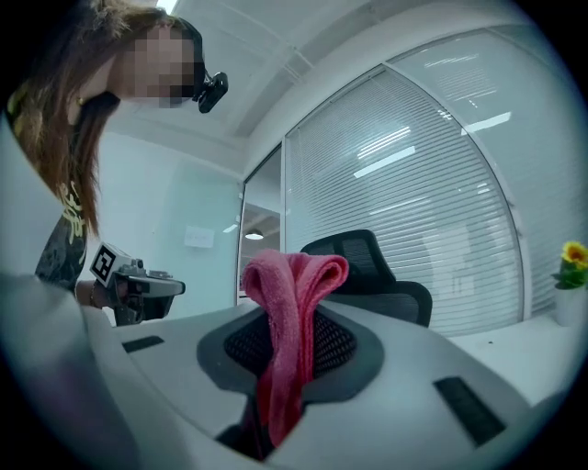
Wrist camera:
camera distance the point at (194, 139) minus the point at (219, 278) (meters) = 0.22
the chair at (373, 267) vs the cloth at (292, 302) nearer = cloth
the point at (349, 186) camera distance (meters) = 0.66
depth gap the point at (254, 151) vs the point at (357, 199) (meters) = 1.13
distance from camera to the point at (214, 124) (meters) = 1.81
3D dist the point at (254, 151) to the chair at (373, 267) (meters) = 2.02
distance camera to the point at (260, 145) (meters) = 1.62
